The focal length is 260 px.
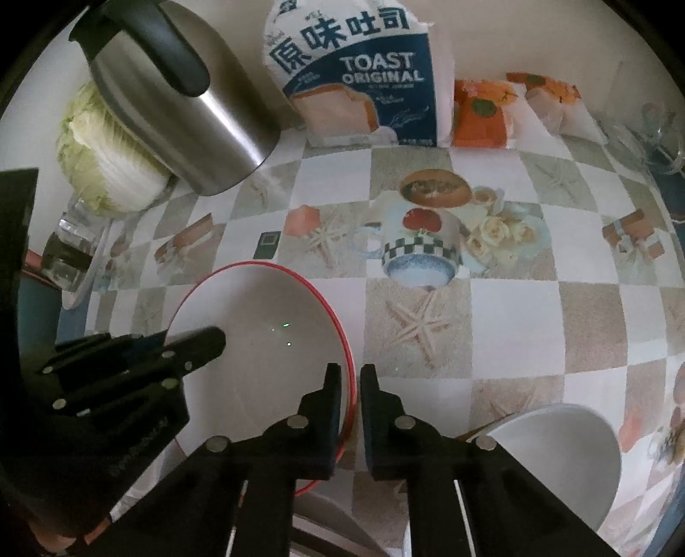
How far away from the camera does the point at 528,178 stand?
0.523 ft

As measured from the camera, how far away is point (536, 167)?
6.29 inches

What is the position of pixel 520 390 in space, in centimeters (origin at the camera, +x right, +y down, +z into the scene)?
(10.5, 5.4, 12.8)

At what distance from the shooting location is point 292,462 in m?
0.061

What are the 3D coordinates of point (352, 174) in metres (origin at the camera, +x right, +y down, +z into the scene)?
(0.004, -0.104, 0.198)

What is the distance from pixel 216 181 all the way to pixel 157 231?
113 millimetres

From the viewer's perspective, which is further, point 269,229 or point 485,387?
point 269,229

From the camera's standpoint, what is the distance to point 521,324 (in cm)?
13.8

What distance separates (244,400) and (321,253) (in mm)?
113

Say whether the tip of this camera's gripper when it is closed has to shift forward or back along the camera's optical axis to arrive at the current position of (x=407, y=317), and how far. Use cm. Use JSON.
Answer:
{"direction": "forward", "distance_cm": 2.9}

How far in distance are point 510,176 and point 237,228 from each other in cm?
23.8

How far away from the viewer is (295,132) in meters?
0.239

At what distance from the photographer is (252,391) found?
153 millimetres

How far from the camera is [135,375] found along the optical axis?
80mm

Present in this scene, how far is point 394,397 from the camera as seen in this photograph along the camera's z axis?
92 millimetres

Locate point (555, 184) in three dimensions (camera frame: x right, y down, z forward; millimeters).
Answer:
(173, -97, 152)

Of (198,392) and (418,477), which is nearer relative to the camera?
(418,477)

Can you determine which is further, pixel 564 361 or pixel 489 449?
pixel 564 361

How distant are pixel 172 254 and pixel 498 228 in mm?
303

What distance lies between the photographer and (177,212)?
0.842 ft

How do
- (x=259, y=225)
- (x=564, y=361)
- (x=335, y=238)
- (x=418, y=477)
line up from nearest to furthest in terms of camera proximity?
(x=418, y=477) < (x=564, y=361) < (x=335, y=238) < (x=259, y=225)

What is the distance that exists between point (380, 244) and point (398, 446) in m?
0.134

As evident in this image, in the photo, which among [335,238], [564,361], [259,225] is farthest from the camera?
[259,225]

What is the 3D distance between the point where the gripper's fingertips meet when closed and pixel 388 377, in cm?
3.4

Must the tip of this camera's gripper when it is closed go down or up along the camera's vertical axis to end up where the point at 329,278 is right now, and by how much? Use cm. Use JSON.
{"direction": "up", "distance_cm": 5.2}

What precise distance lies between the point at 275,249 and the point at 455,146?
0.170m

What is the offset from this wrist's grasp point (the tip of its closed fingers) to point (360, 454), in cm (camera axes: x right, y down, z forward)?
(0.7, 5.7, 1.4)
